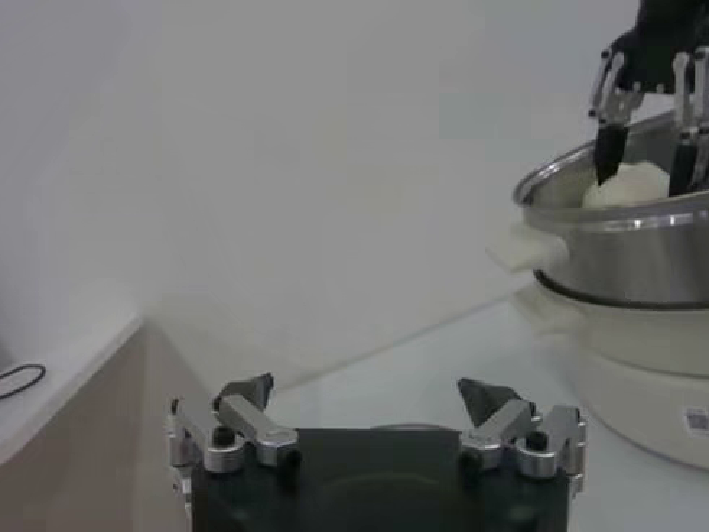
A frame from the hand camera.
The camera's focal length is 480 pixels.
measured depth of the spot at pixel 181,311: 722mm.
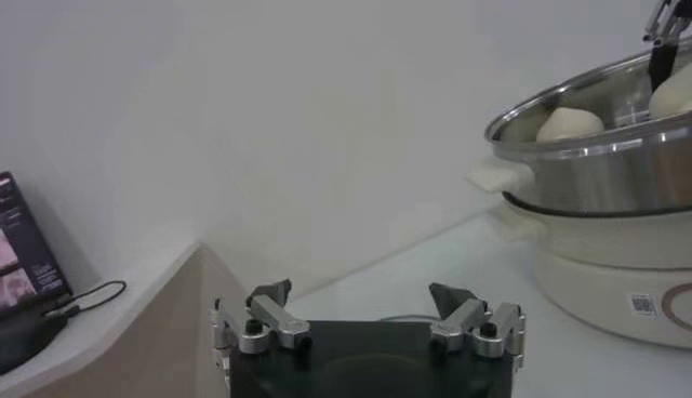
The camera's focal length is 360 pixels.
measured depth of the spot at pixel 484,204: 717mm.
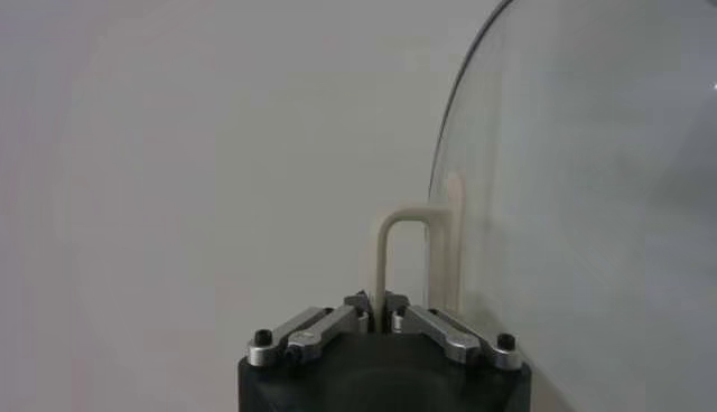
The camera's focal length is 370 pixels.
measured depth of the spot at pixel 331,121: 561mm.
